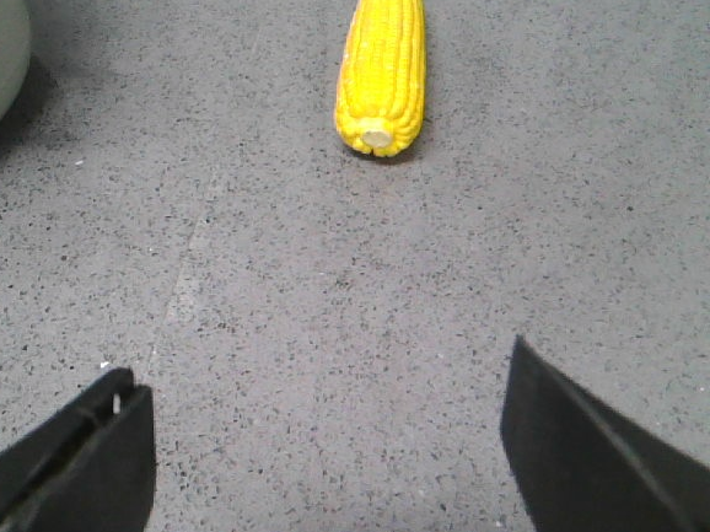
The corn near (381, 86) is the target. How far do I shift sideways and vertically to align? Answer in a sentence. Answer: Slide 1.3 inches right and 1.3 inches up.
